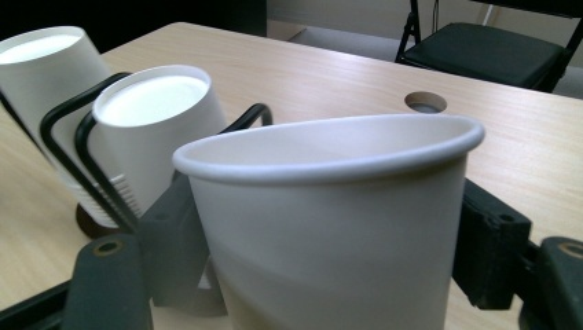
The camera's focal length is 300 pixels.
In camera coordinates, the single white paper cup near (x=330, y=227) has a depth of 0.05 meters.
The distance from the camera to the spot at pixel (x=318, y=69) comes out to 0.45 meters.
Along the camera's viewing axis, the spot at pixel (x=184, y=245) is 0.07 meters out.
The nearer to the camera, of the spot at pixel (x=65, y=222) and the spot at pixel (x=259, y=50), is the spot at pixel (x=65, y=222).
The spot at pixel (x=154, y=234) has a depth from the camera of 0.07 meters.
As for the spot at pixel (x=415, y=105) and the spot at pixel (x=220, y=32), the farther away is the spot at pixel (x=220, y=32).
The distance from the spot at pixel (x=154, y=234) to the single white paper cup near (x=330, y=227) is 0.04 meters.
